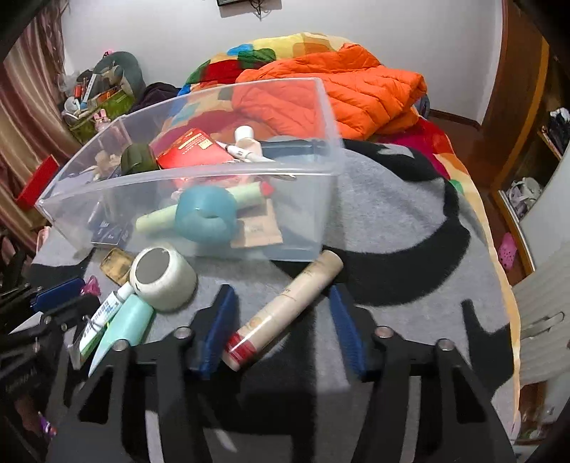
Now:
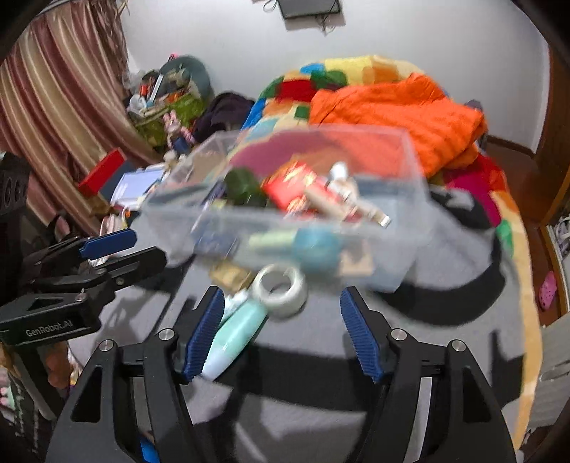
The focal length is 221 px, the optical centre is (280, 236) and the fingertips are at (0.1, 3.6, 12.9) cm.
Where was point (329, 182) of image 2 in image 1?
[229, 144]
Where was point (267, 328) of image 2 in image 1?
[156, 325]
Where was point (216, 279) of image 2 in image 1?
[106, 272]
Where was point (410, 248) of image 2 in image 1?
[320, 189]
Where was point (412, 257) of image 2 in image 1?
[326, 204]
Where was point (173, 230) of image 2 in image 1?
[73, 222]
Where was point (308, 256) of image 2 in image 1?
[196, 225]
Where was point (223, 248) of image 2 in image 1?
[115, 234]
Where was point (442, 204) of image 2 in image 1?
[373, 154]
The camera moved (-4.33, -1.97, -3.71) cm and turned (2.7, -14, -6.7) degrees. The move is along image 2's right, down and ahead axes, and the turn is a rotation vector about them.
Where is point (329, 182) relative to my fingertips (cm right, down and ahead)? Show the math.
In image 1: (229, 144)
Lens distortion: too large to triangulate
Depth by eye ≈ 24.1 cm
Right of the camera ≈ 5.6 cm
Down from the camera ≈ -6.2 cm
Offset = (right, down, depth) - fingertips = (5.6, -6.2, 24.1) - (0.1, 3.6, 12.9) = (5.5, -9.8, 11.2) cm
Between the fingers? no
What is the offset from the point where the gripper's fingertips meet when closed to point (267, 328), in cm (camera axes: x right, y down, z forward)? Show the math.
In image 1: (156, 325)
Lens distortion: too large to triangulate
Depth by eye ≈ 16.4 cm
Right of the camera ≈ -1.0 cm
Down from the camera ≈ 7.3 cm
Offset = (right, down, depth) - fingertips = (-1.0, 7.3, 16.4) - (0.1, 3.6, 12.9) = (-1.1, 3.7, 3.5) cm
Between the fingers? no
